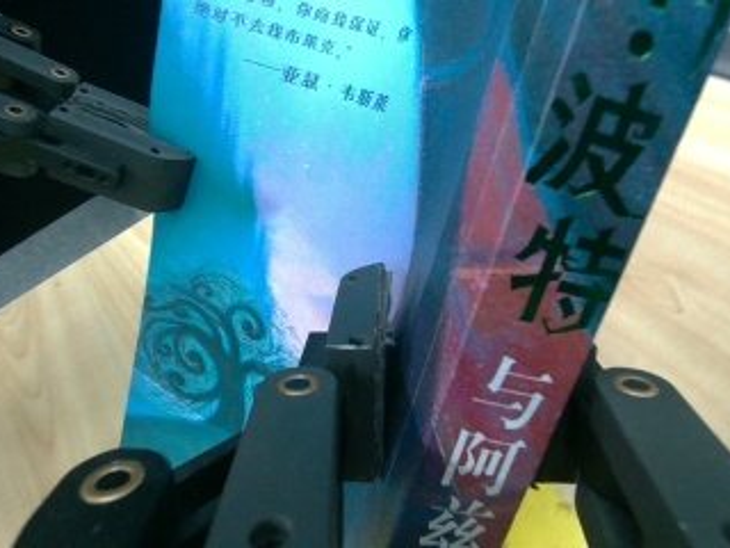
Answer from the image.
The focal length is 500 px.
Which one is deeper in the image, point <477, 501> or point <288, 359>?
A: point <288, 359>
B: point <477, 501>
A
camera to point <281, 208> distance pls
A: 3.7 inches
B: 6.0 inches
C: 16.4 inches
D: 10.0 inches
B
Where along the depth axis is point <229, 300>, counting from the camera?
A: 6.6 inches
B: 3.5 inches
A
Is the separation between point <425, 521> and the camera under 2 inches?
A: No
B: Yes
A
